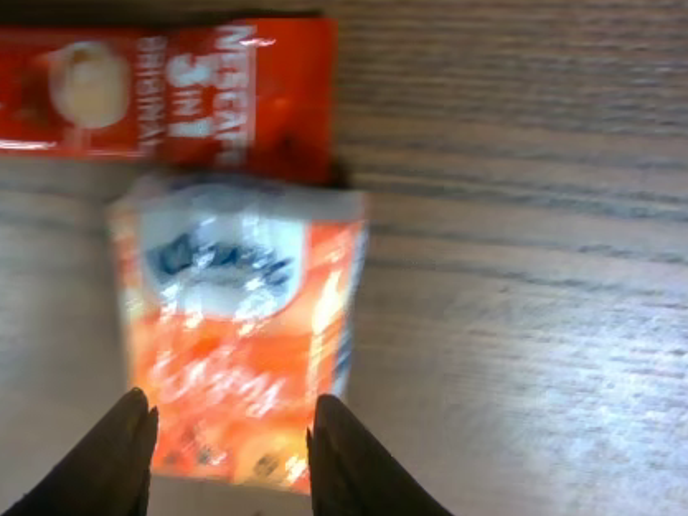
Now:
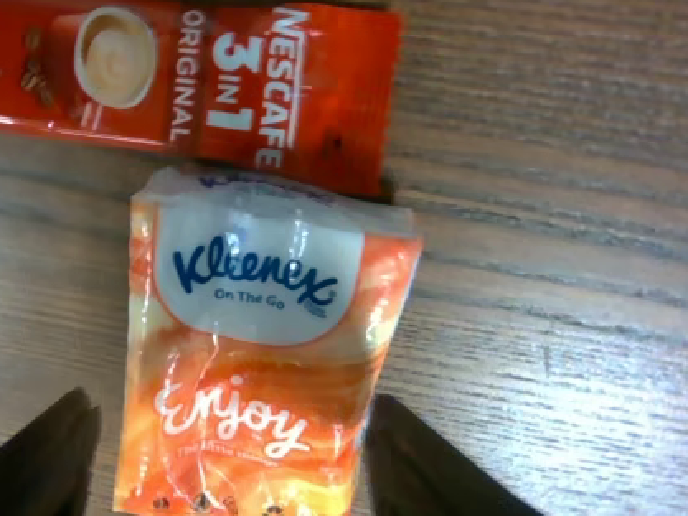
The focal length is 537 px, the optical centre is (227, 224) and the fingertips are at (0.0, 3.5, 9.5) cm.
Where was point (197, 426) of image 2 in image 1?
[189, 394]
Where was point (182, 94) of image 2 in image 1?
[146, 111]
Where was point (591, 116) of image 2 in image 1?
[519, 91]
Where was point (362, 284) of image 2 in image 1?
[311, 263]
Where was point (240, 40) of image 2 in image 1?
[191, 59]
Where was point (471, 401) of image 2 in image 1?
[444, 357]
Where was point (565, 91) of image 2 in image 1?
[492, 71]
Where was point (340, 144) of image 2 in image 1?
[291, 140]
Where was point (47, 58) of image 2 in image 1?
[37, 90]
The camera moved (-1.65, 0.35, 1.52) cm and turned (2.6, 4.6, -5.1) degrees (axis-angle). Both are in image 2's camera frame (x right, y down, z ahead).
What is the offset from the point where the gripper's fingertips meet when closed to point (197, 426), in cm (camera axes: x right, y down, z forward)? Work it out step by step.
Same point in image 1: (189, 394)
Lens distortion: small
Corrected for the turn = (189, 394) rotated by (-2.6, -4.6, 5.1) degrees = (128, 417)
Disparity in x = 128 − 197 = -69 px
Pixels from centre = 128 − 227 = -99 px
Depth = (focal length × move right − pixels from centre × move ahead) / disparity = (537 × (-1.65) − (-99) × 1.52) / (-69) = (-886.05 − (-150.48)) / (-69) = -735.57 / (-69) = 10.7 cm
Right of the camera = (x − centre x) × depth / focal length = (197 − 227) × 10.7 / 537 = -0.6 cm
Down from the camera = (y − centre y) × depth / focal length = (426 − 224) × 10.7 / 537 = 4.0 cm
Offset = (right, down, depth) − fingertips = (-0.6, 4.0, 10.7) − (0.0, 3.5, 9.5) = (-0.6, 0.5, 1.2) cm
Would the fingertips close on that exact spot? maybe
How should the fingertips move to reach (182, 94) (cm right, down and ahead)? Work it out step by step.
Same point in image 1: (146, 111)
Lens distortion: small
Corrected for the turn = (146, 111) rotated by (-2.6, -4.6, 5.1) degrees = (112, 126)
Disparity in x = 112 − 182 = -70 px
Pixels from centre = 112 − 227 = -115 px
Depth = (focal length × move right − pixels from centre × move ahead) / disparity = (537 × (-1.65) − (-115) × 1.52) / (-70) = (-886.05 − (-174.8)) / (-70) = -711.25 / (-70) = 10.2 cm
Right of the camera = (x − centre x) × depth / focal length = (182 − 227) × 10.2 / 537 = -0.9 cm
Down from the camera = (y − centre y) × depth / focal length = (94 − 224) × 10.2 / 537 = -2.5 cm
Offset = (right, down, depth) − fingertips = (-0.9, -2.5, 10.2) − (0.0, 3.5, 9.5) = (-0.9, -6.0, 0.7) cm
Would the fingertips close on that exact spot? no
